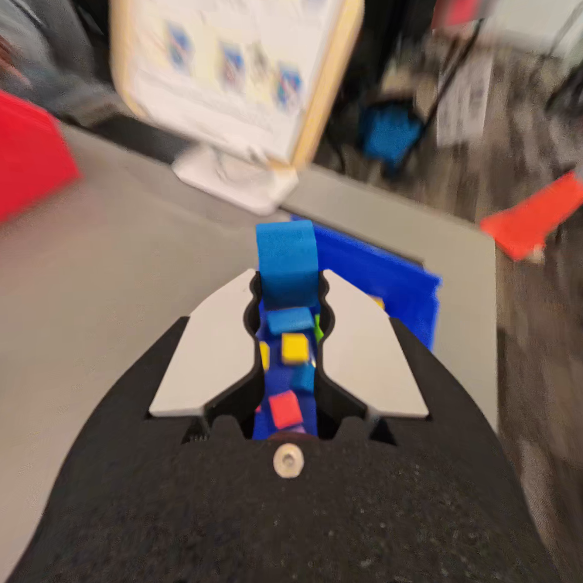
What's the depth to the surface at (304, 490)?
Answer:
Somewhere near 4.5 centimetres.
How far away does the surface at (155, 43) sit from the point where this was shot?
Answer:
That's 35.3 centimetres.
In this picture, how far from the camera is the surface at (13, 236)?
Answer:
Approximately 38.7 centimetres.
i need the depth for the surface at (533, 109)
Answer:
275.6 centimetres or so.
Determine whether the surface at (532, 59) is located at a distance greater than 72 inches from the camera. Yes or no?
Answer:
Yes
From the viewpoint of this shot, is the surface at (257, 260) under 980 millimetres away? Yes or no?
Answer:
Yes
